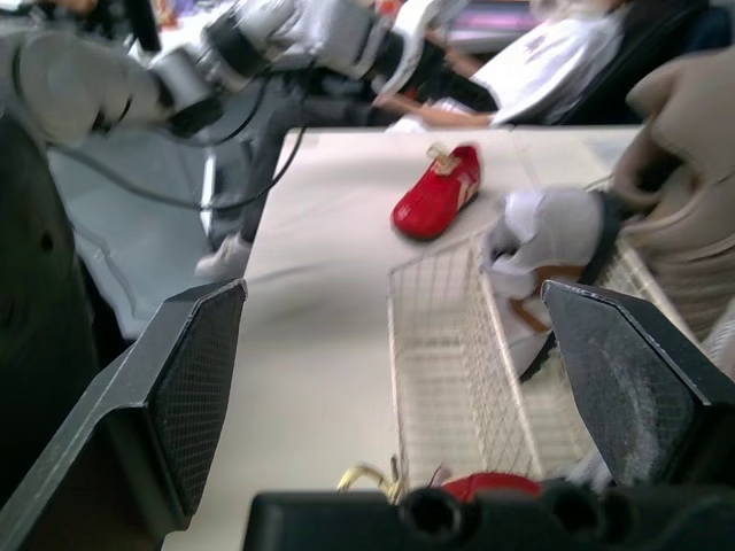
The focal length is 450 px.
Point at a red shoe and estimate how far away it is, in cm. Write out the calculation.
Pixel: (448, 188)
Edge pixels: (420, 179), (465, 206)
Apparent size = √((465 − 420)² + (206 − 179)²) = 52 px
Physical size ≈ 6.5 cm
Depth = focal length × physical size / apparent size = 450 × 6.5 / 52 = 56.2 cm
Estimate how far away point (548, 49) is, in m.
0.872
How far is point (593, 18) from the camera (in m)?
0.859
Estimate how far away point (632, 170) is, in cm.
24.7
